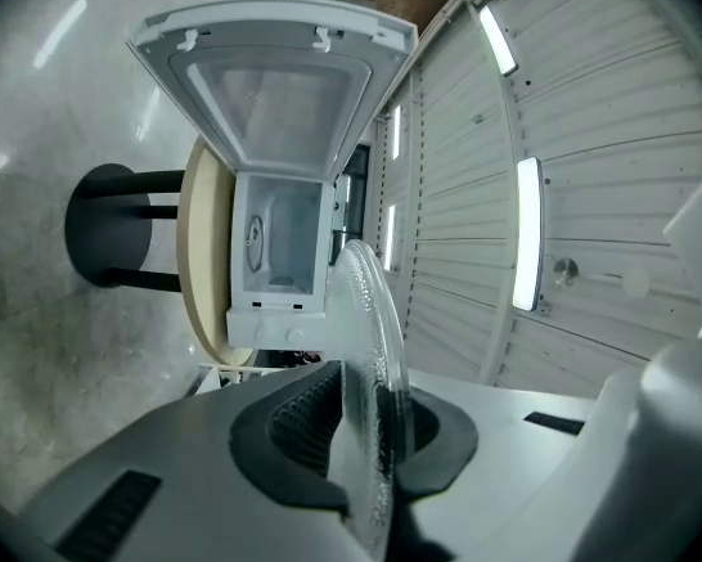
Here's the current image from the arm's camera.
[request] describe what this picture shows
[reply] A gripper holds a clear glass plate in front of an open white microwave on a table, with the view turned sideways in a room with a metal ceiling and strip lights.
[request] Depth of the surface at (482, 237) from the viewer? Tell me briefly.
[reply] Its depth is about 6.5 feet.
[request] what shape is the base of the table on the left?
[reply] Round, a flat disc
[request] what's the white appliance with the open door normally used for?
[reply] It's a microwave, used for heating food.
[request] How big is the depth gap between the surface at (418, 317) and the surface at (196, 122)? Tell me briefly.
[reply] Around 9.8 feet deeper.
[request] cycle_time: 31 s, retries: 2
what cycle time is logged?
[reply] 31 s
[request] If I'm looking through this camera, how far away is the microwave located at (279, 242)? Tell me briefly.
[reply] It's about 1.5 feet away.
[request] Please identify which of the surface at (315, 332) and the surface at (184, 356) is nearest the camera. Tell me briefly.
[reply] Looks like the surface at (315, 332).
